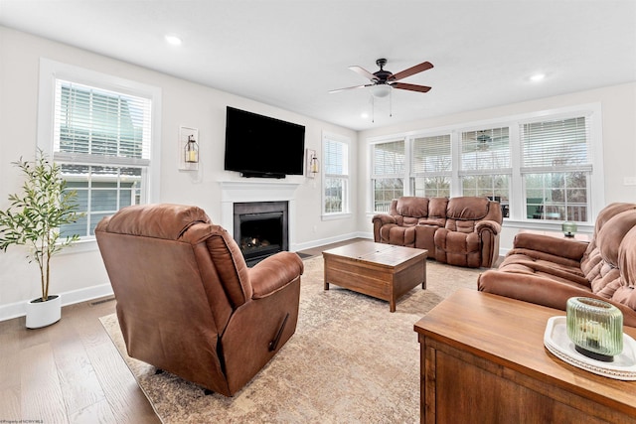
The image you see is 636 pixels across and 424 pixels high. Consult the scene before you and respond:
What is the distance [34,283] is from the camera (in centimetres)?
266

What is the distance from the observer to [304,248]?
17.9 feet

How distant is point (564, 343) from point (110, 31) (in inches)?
154

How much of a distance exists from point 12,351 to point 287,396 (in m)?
2.09

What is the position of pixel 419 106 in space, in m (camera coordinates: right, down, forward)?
(1.83, -1.89, 4.89)

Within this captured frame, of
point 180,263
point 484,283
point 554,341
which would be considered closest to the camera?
point 554,341

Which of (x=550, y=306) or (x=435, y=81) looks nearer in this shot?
(x=550, y=306)

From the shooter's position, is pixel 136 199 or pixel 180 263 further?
pixel 136 199

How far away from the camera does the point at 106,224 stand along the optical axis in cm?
143

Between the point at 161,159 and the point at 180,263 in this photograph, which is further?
the point at 161,159

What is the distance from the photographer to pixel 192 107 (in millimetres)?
3795

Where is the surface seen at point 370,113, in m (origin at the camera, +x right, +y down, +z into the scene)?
(1.02, -1.93, 5.34)

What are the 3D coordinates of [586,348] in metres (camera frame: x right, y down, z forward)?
(0.83, 0.42, 0.84)

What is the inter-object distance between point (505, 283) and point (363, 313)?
1.40 metres

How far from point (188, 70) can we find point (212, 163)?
1.23 metres

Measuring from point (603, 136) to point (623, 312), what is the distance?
449cm

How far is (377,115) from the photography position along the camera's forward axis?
5473mm

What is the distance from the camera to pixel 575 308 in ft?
2.87

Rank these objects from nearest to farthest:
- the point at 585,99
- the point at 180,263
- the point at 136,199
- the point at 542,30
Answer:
the point at 180,263 < the point at 542,30 < the point at 136,199 < the point at 585,99

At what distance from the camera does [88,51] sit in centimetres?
295

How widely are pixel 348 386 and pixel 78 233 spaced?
10.5 ft

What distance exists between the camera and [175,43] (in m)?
2.82

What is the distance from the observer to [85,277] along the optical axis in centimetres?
297
